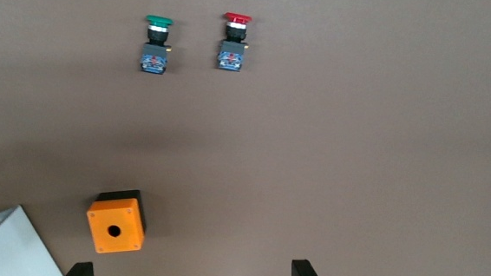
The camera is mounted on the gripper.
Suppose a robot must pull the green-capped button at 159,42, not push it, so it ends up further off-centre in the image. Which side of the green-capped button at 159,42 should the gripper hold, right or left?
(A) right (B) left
B
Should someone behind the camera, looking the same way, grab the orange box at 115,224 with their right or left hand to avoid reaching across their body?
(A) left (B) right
A
